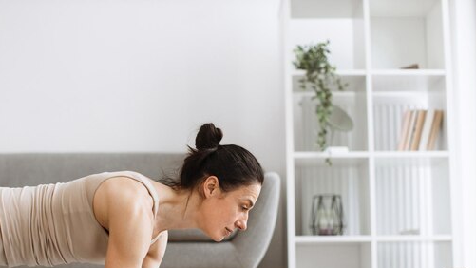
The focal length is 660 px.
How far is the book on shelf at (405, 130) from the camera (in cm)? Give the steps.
Edges: (411, 109), (403, 150)
Actual size ≈ 22.4 cm
Apparent size = √((411 − 403)² + (150 − 109)²) = 42 px
Depth = focal length × actual size / apparent size = 660 × 22.4 / 42 = 352.0 cm
